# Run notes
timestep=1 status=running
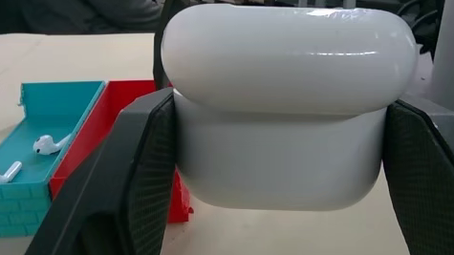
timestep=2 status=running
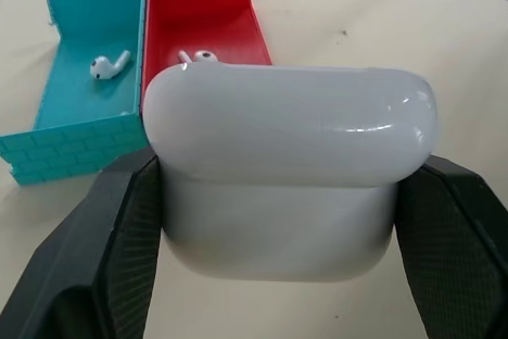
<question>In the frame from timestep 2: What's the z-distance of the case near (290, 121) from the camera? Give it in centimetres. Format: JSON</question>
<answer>{"result_cm": 7.6}</answer>
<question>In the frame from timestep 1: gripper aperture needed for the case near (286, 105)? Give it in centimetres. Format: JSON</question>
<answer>{"result_cm": 4.9}</answer>
